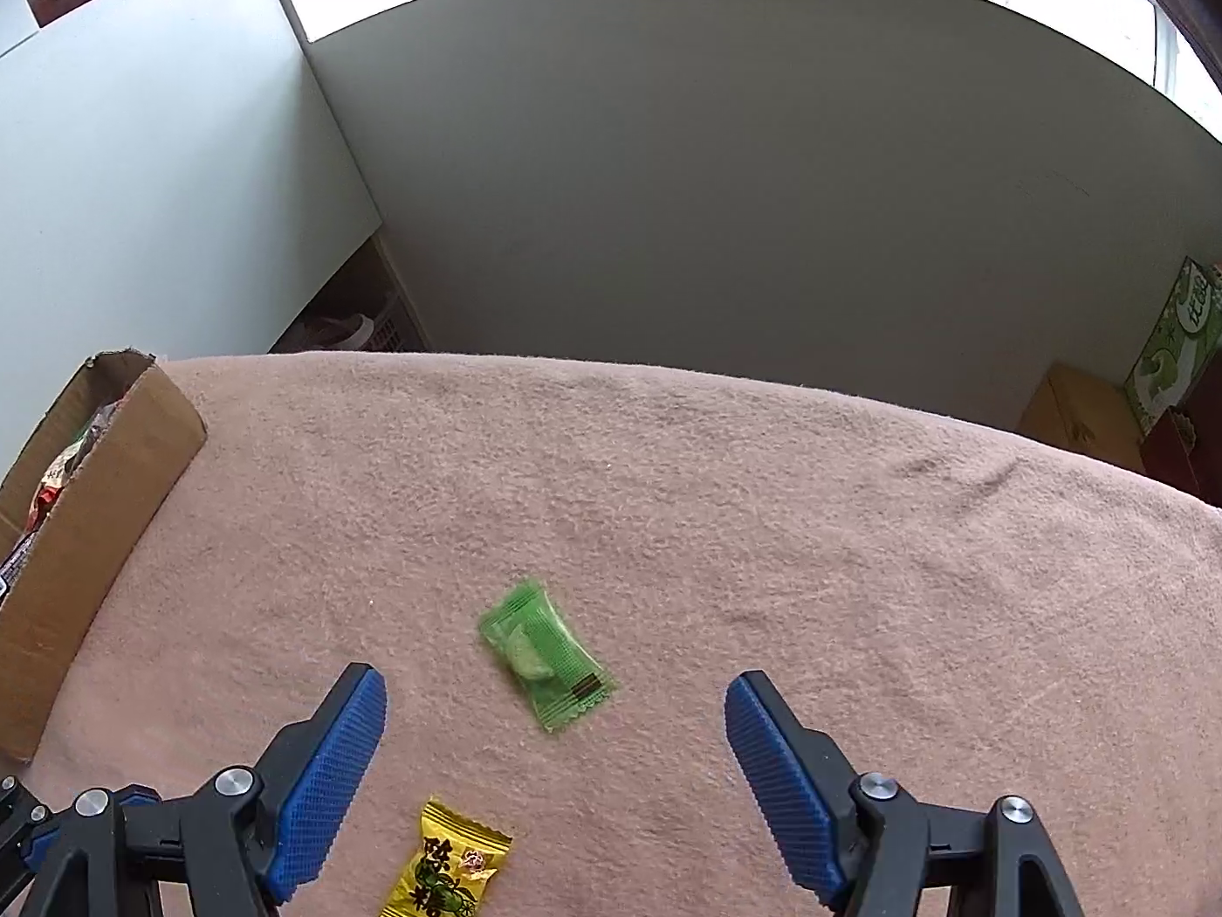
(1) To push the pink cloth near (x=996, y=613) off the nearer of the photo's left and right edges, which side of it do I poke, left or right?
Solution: left
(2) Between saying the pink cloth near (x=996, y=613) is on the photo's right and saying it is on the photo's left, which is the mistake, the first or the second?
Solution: the second
